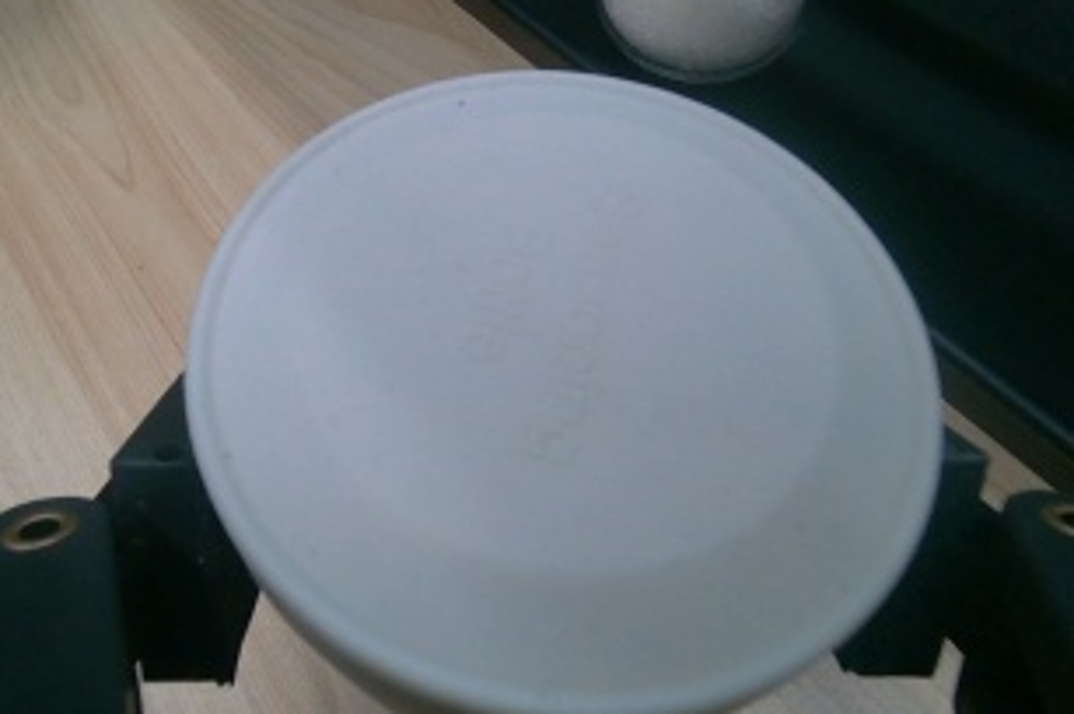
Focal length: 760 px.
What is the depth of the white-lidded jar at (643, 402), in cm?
6.9
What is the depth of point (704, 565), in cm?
6.1
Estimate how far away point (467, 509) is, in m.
0.06
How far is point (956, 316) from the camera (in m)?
0.20
